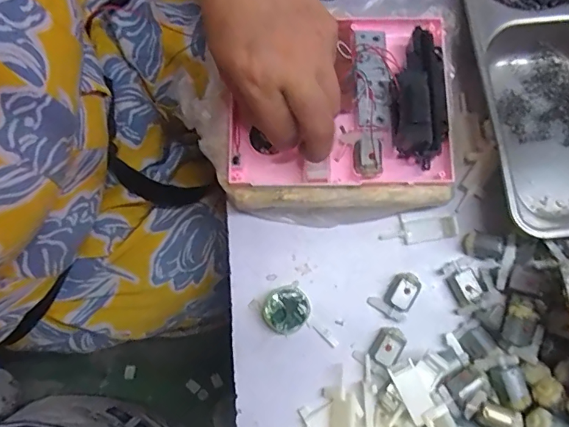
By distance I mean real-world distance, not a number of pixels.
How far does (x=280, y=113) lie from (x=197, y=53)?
0.639 feet

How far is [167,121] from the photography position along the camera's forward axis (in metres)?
0.456

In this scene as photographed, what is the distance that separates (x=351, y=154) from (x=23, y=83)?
0.678 feet

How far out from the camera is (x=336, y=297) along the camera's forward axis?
0.349m

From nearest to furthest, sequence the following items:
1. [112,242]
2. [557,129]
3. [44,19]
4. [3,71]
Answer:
[3,71], [44,19], [557,129], [112,242]

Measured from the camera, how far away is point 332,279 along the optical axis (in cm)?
35.2

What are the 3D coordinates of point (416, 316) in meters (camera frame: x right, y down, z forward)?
(0.103, 0.080, 0.347)

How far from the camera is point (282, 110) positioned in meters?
0.279

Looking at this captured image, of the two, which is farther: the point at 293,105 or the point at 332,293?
the point at 332,293

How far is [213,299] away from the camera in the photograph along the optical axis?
1.642ft

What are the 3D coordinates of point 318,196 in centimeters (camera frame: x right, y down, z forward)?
(2.4, -1.2, 31.9)

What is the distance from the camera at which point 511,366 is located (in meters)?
0.297

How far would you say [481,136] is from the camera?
0.361 meters

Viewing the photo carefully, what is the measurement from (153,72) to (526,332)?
1.282 feet

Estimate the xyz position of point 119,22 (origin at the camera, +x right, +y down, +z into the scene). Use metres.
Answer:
(-0.160, -0.187, 0.452)

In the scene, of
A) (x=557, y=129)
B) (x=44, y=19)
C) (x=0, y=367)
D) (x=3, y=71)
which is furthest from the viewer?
(x=0, y=367)

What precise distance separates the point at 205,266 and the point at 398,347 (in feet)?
0.681

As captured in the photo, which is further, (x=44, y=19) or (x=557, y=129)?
(x=557, y=129)

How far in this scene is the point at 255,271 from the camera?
0.355 meters

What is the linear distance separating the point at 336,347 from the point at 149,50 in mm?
325

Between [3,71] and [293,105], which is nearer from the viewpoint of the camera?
[3,71]

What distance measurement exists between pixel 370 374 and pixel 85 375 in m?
0.882

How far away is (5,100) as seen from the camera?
0.740 feet
